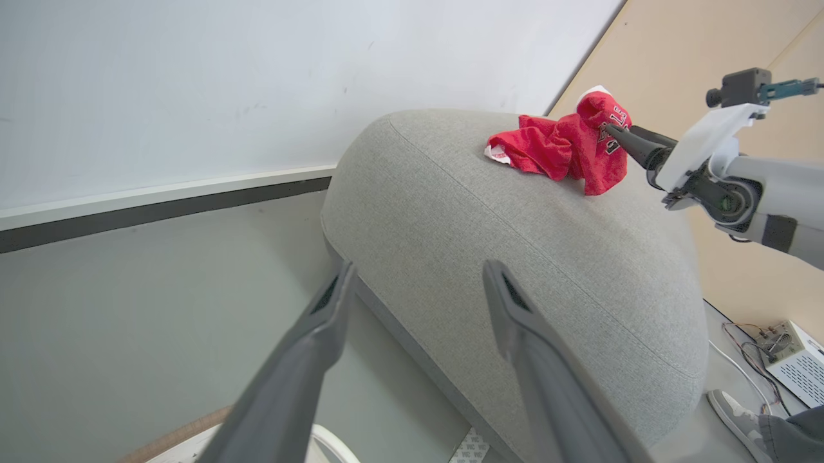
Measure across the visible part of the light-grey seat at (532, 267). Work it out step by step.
True size ≈ 50.6 cm
Edge pixels: (398, 112), (672, 428)
Size in pixels = √((672 − 398)² + (428 − 112)²) = 418 px
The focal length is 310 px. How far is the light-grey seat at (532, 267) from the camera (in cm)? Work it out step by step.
Distance = focal length × true size / size in pixels = 310 × 50.6 / 418 = 37.5 cm
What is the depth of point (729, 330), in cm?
125.4
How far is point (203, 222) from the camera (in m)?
0.58
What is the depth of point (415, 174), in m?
0.41
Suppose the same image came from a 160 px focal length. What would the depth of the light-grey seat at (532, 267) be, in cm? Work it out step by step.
Distance = focal length × true size / size in pixels = 160 × 50.6 / 418 = 19.4 cm
